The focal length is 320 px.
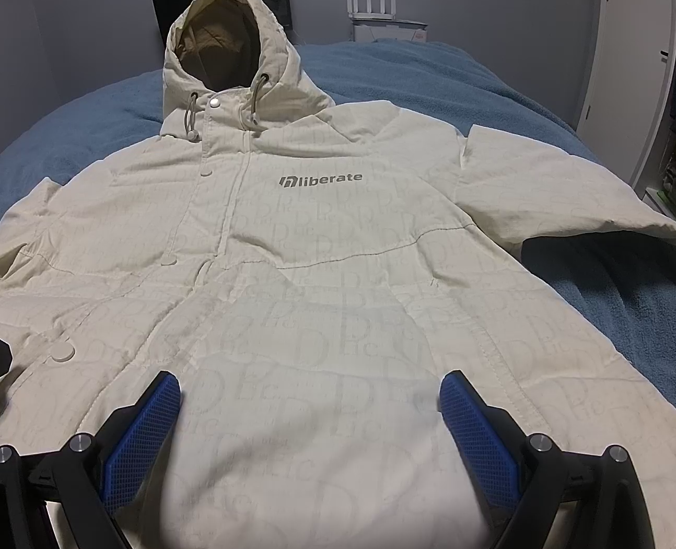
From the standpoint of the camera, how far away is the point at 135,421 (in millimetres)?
74

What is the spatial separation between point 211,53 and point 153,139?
0.198 m

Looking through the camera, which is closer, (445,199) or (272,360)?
(272,360)

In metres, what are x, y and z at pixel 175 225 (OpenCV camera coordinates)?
(-0.160, -0.050, 0.286)

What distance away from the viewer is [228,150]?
0.365 m

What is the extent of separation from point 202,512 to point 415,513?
0.068 meters

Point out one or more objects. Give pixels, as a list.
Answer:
- lowest snap [64,352]

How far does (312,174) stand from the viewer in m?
0.317

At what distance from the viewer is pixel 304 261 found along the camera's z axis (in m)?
0.248

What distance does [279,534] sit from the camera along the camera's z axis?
0.072 meters

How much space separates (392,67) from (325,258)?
0.516 metres

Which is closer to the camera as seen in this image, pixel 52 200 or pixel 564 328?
pixel 564 328

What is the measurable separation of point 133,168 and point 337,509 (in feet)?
1.440

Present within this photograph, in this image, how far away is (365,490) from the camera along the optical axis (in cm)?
8.4

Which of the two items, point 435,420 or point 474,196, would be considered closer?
point 435,420

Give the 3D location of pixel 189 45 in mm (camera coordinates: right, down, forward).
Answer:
(-238, -390, 395)

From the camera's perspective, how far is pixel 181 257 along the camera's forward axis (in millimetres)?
254

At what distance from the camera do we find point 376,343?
0.476 feet
